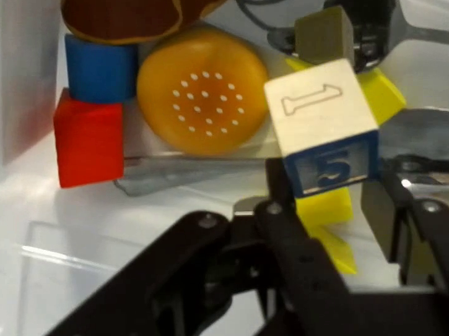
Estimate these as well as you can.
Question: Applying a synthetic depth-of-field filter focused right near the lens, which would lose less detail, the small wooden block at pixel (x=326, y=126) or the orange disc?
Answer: the small wooden block

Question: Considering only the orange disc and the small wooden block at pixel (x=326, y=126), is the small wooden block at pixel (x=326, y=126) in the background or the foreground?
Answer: the foreground

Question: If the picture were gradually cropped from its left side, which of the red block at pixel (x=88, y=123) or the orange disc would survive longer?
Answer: the orange disc

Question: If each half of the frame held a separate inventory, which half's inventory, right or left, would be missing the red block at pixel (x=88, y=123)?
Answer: right

